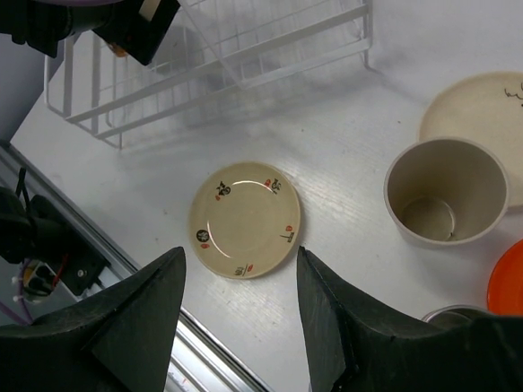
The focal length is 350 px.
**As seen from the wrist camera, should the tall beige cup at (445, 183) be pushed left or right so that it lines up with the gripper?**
left

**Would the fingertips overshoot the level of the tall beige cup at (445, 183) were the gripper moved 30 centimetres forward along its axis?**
yes

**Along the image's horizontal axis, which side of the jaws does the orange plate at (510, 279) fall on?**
right

